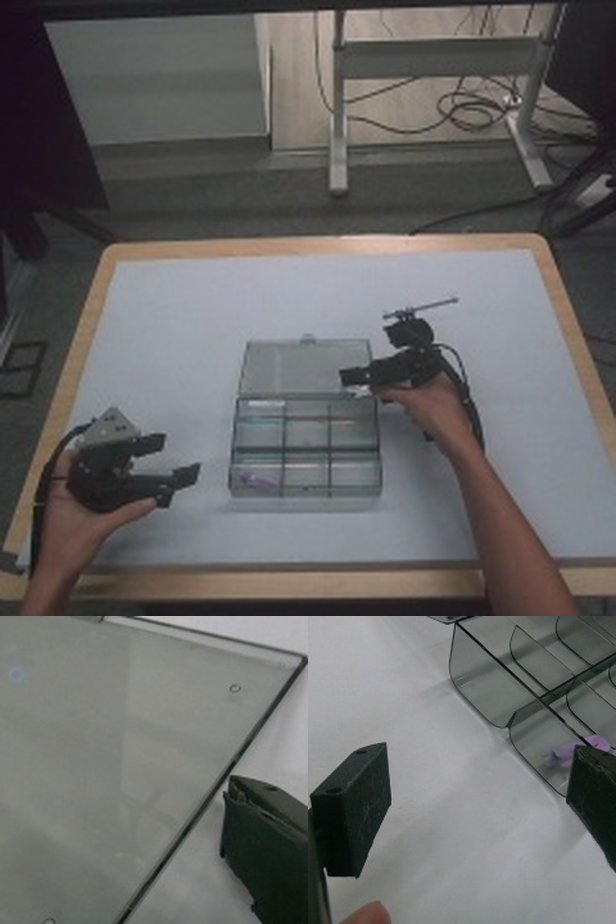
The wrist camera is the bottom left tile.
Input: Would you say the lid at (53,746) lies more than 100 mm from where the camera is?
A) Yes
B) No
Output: A
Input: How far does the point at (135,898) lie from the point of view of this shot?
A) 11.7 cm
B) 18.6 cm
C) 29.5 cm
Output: A
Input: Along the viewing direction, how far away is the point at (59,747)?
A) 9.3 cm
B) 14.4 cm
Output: B
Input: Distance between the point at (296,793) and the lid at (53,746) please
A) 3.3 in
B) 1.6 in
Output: A
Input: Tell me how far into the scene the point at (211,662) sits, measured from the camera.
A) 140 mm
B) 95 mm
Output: A
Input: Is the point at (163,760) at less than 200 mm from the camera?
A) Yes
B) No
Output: A
